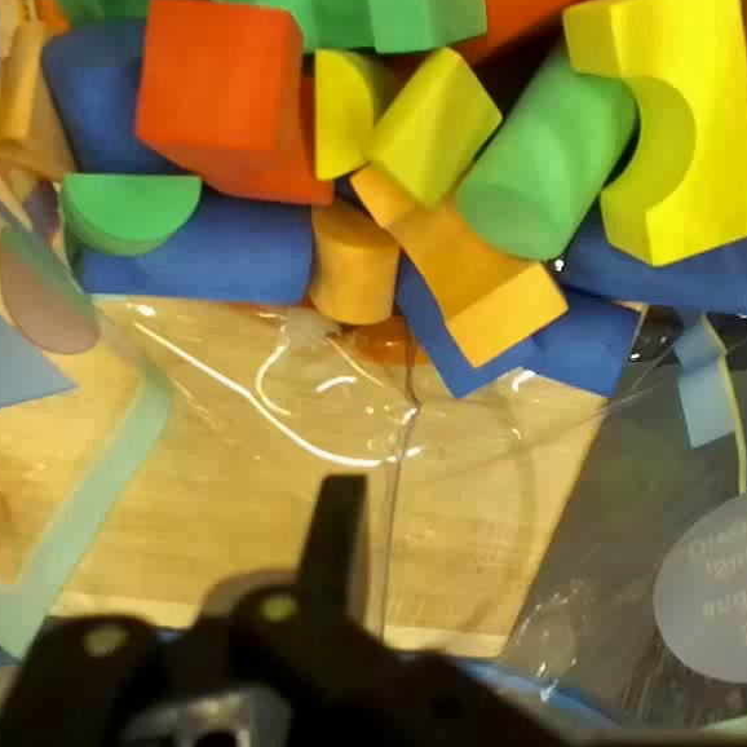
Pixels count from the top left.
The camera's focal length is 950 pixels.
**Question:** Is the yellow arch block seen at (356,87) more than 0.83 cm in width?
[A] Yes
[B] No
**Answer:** [A]

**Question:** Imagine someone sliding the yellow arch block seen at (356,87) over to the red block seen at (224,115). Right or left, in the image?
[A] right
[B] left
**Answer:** [B]

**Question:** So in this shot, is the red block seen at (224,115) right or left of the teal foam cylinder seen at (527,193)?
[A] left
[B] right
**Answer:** [A]

